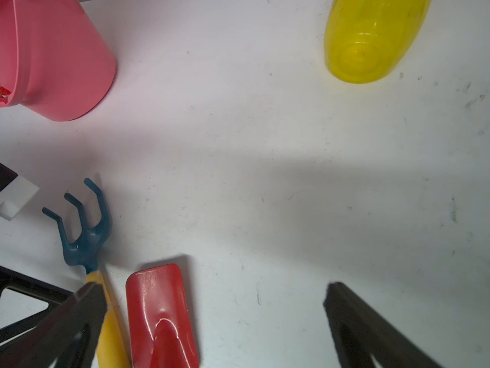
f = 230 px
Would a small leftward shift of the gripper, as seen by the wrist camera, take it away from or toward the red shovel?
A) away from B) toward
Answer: B)
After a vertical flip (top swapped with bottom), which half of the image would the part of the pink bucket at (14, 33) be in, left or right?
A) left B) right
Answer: A)
